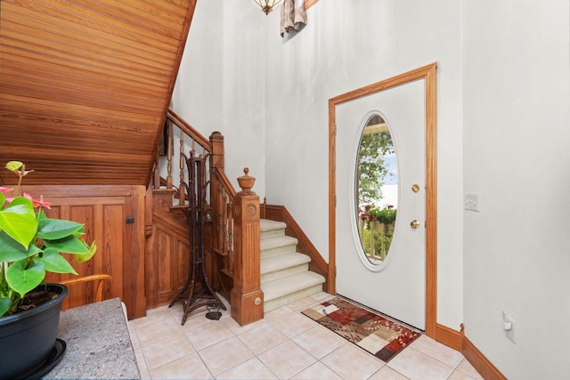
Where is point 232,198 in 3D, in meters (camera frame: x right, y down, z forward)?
(-0.48, 0.07, 2.49)

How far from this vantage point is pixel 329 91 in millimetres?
2930

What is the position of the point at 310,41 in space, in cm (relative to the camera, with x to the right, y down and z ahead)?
(30, -175, 319)

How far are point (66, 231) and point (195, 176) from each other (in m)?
2.00

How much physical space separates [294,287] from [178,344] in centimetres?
115

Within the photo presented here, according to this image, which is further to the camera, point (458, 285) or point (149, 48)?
point (458, 285)

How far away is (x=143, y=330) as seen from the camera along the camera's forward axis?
87.0 inches

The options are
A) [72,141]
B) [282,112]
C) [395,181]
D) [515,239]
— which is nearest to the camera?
[515,239]

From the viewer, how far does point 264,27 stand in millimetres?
3916

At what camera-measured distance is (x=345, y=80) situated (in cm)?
277

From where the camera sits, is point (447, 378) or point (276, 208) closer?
point (447, 378)

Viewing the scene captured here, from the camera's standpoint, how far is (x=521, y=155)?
142cm

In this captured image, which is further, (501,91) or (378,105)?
(378,105)

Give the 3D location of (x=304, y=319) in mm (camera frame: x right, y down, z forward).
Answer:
(170, 1146, 2404)

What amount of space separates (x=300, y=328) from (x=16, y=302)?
6.48 ft

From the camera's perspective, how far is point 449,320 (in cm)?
199

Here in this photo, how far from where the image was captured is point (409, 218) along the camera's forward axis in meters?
2.25

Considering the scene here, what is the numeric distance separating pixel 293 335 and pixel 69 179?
2118mm

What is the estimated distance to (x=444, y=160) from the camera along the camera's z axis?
2.02 m

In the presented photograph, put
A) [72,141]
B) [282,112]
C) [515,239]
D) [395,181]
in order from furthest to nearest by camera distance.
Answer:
1. [282,112]
2. [395,181]
3. [72,141]
4. [515,239]

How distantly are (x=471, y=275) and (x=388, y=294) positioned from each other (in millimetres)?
744

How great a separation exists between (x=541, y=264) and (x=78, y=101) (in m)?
2.60

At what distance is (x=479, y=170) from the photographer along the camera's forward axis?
175 centimetres
